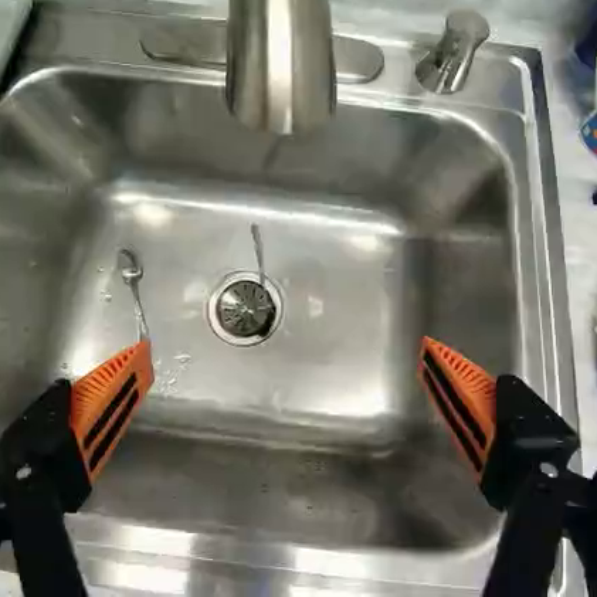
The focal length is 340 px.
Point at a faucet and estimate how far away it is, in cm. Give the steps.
Position in the image: (280, 64)
Edges: (227, 25), (331, 25)
Apparent size = 331 - 227 = 104 px
True size ≈ 4.5 cm
Depth = focal length * true size / apparent size = 340 * 4.5 / 104 = 14.7 cm
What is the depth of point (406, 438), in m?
0.41
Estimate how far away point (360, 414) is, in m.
0.44
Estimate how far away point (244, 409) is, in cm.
44.6
